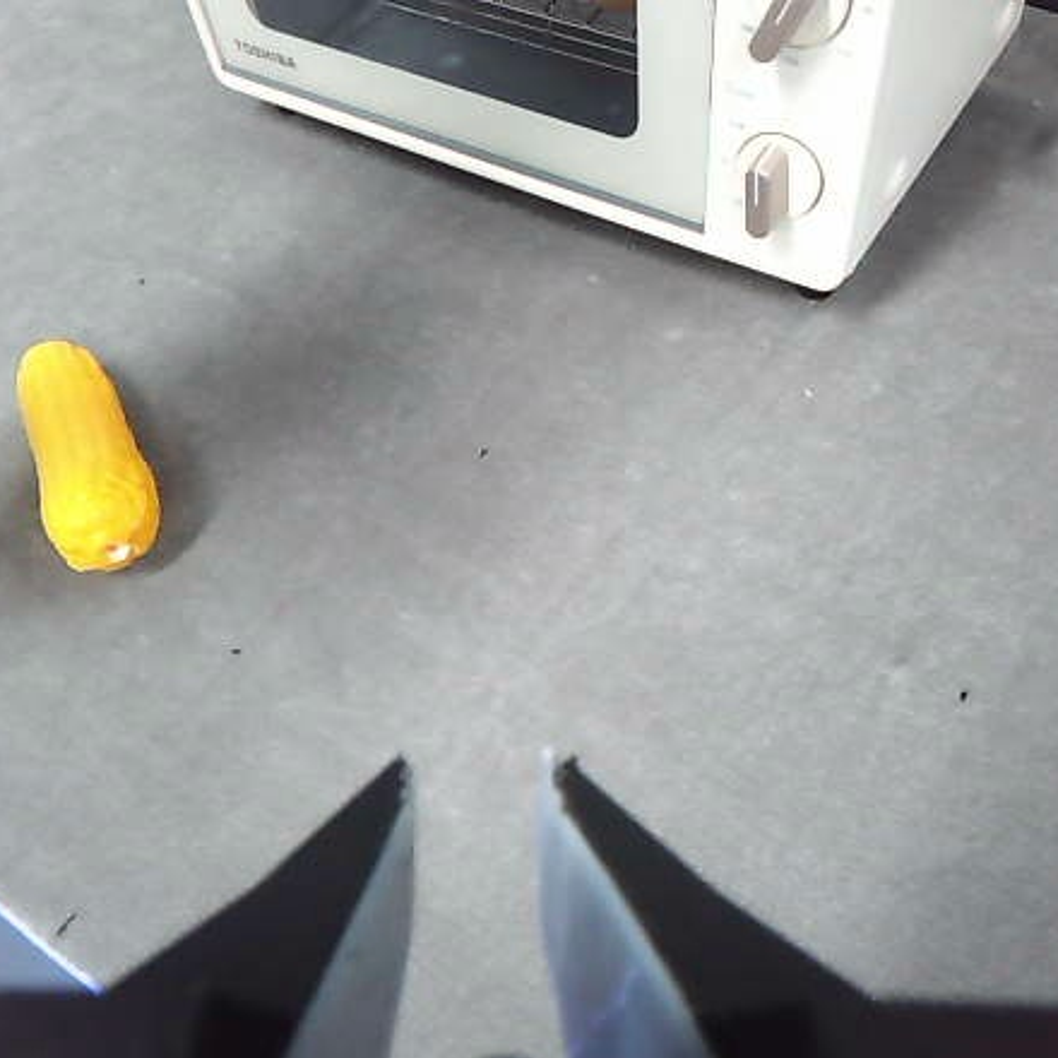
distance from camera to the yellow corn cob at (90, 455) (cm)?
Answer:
44.6 centimeters
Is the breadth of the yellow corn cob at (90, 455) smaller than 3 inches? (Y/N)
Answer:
Y
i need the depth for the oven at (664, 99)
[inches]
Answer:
17.1 inches
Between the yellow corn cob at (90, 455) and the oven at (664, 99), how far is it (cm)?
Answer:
27.3 centimeters
